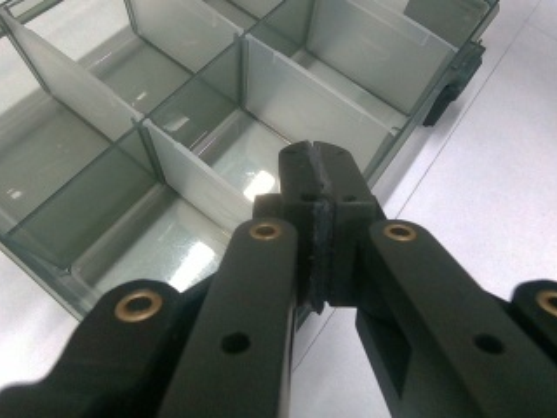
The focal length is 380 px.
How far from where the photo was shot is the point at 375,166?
119 mm

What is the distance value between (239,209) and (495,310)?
0.247 feet

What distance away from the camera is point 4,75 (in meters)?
0.162

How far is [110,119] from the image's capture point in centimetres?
13.4

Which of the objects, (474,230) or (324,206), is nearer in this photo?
(324,206)

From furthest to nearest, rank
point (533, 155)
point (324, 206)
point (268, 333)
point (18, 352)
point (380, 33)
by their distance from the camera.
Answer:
point (533, 155)
point (380, 33)
point (18, 352)
point (324, 206)
point (268, 333)

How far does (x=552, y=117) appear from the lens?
18.6cm

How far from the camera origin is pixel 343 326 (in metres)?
0.136

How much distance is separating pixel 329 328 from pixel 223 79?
0.099 m

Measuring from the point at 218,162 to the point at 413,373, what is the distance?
11.7cm

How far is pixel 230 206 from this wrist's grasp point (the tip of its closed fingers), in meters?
0.024

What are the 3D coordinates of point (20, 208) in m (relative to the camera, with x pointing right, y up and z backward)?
(-0.096, 0.000, -0.142)

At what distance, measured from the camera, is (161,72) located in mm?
172

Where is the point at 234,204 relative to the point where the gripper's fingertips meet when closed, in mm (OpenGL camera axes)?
(-20, -3, -6)

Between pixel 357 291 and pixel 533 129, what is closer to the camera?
pixel 357 291

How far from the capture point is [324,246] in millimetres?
86

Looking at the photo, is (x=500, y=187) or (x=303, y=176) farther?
(x=500, y=187)

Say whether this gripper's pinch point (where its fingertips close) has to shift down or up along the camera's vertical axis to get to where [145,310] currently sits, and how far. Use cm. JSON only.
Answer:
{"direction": "down", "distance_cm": 2.1}

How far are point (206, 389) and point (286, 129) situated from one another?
0.128m

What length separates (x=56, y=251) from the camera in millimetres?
119

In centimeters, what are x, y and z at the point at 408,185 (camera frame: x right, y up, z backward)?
(5.6, 1.0, -16.2)

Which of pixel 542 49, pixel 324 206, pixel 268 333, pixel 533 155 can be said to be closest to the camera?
pixel 268 333

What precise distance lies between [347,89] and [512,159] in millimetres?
84

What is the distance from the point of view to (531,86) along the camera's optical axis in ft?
0.633

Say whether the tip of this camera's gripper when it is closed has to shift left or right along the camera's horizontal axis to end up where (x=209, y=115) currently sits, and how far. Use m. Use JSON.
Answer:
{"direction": "left", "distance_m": 0.034}

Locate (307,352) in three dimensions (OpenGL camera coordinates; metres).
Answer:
(0.010, -0.050, -0.131)

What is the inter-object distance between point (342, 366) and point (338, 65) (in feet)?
0.434
